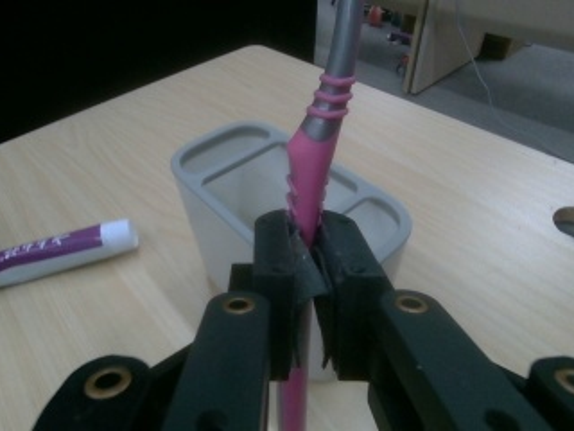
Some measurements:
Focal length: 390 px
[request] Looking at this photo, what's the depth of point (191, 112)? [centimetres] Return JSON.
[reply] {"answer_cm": 51.8}
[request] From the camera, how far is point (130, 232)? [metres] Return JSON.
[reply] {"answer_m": 0.326}
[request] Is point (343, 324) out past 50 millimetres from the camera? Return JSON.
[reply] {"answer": true}
